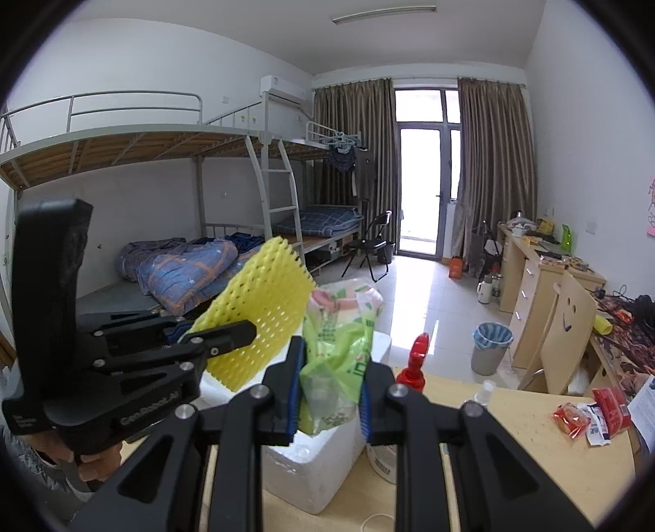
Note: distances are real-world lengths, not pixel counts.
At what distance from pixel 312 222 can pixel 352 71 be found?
2485 mm

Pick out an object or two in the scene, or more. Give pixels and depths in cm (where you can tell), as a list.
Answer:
- small clear bottle (485, 391)
- yellow sleeve (254, 311): 16.1 cm
- wooden table (528, 434)

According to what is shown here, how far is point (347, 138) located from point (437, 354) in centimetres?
248.8

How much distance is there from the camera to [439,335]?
1694 mm

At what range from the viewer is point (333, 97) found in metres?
3.055

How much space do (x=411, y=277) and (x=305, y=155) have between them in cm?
194.8

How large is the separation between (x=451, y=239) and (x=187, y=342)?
348.6 cm

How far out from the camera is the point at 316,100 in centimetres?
319.5

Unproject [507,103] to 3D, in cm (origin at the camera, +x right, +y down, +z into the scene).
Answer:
(224.7, -220.5, 194.7)

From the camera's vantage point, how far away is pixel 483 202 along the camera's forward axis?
101.21 inches

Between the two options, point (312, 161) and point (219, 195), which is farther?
point (312, 161)

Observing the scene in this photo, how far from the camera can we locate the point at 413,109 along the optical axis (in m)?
2.758

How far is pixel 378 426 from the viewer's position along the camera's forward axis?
0.064 meters

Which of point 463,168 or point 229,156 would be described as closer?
point 229,156

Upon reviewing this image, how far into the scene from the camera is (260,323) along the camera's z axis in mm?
166

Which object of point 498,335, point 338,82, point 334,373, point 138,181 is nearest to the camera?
point 334,373

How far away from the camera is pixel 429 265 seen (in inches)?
122.55

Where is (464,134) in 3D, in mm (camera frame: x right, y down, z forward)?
(1707, -1809, 2427)
